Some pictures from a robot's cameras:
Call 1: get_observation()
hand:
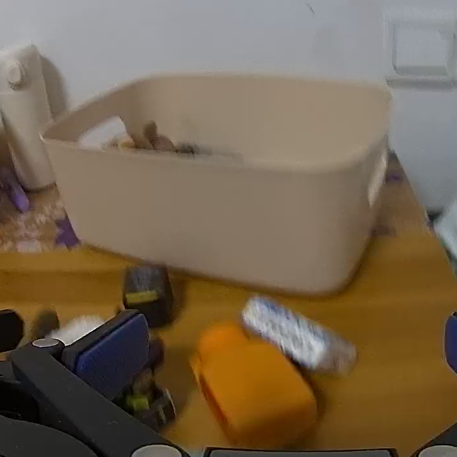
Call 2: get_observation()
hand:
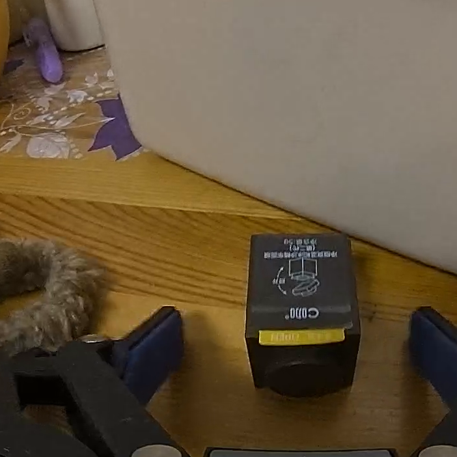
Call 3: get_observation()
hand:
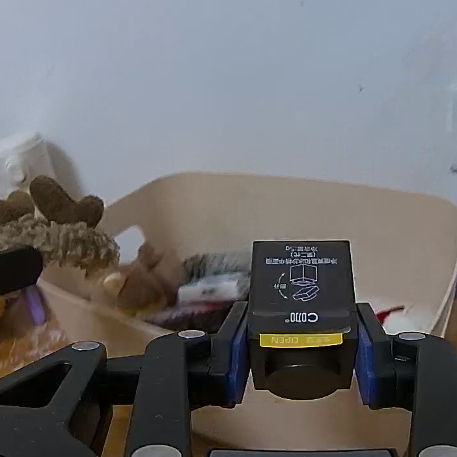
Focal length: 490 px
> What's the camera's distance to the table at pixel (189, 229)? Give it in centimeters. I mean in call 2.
20.3
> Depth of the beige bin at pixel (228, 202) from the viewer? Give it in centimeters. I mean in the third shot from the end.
33.3
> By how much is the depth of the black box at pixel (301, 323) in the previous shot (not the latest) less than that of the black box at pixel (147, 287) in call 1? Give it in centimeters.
21.1
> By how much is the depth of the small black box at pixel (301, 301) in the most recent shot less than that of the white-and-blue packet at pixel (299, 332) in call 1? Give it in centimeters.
16.1
